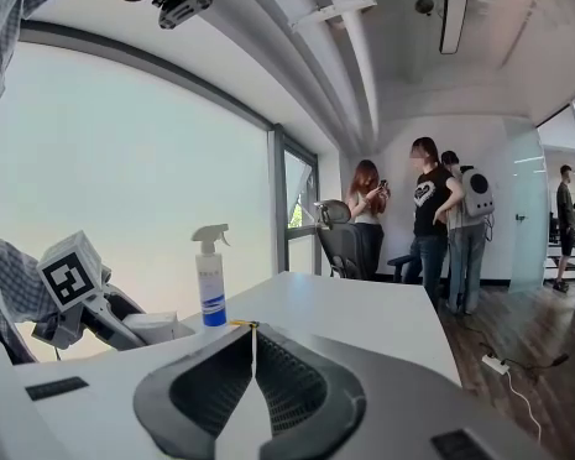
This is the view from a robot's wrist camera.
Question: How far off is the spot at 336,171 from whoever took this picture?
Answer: 2089 millimeters

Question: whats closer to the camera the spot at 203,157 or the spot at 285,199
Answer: the spot at 203,157

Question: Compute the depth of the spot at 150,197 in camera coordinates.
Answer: 663 millimeters

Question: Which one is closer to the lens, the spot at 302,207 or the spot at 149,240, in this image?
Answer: the spot at 149,240

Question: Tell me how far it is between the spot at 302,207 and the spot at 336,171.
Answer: 566 millimeters

